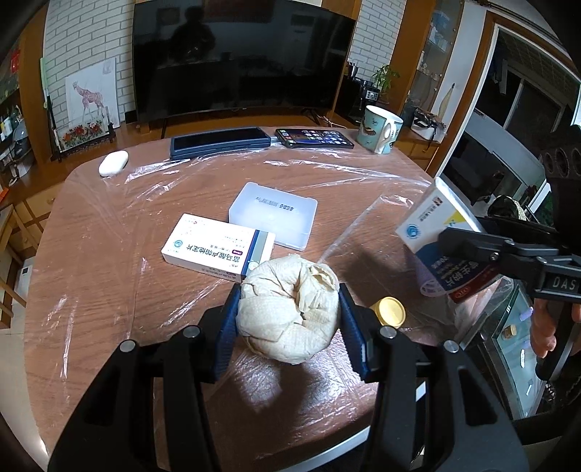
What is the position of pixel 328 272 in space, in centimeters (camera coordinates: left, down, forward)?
(-2.1, 1.8, 11.2)

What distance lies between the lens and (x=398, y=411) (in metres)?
0.040

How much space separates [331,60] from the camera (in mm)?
1020

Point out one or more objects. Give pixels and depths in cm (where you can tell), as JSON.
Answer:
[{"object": "yellow bottle cap", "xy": [389, 310], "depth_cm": 13.9}, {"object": "white earbud case", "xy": [113, 162], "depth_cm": 24.4}, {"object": "mug", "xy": [380, 129], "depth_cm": 36.9}, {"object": "crumpled beige tissue ball", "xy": [287, 309], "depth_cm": 9.7}, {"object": "clear plastic case", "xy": [272, 214]}, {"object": "box", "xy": [432, 232], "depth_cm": 12.0}]

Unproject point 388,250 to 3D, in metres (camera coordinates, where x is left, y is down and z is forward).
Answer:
(-0.114, 0.015, 0.235)

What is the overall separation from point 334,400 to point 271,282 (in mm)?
110

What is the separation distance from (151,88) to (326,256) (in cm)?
117.8

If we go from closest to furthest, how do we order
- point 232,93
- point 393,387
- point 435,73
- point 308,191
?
point 393,387 → point 308,191 → point 232,93 → point 435,73

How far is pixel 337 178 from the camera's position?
31.0cm

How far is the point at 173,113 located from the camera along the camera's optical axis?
935mm

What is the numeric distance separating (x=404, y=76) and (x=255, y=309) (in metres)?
2.244

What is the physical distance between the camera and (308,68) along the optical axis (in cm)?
102.9

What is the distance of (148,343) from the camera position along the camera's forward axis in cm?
13.1

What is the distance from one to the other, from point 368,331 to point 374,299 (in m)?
0.127

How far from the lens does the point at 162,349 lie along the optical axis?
0.066 metres

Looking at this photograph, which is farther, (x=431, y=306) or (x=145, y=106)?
(x=145, y=106)

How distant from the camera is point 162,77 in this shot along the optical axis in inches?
29.77

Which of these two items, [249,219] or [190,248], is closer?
[190,248]
